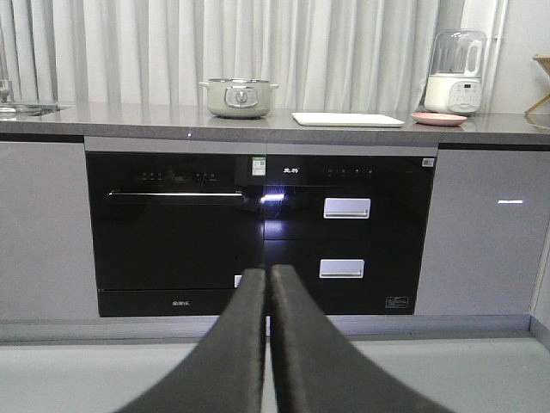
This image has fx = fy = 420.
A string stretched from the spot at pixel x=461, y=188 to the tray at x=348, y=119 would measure 1.5 ft.
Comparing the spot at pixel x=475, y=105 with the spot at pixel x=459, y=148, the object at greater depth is the spot at pixel x=475, y=105.
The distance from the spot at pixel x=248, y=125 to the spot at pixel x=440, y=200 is 2.4 ft.
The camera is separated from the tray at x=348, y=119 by 5.2 ft.
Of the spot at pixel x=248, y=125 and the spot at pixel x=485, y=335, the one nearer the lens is the spot at pixel x=248, y=125.
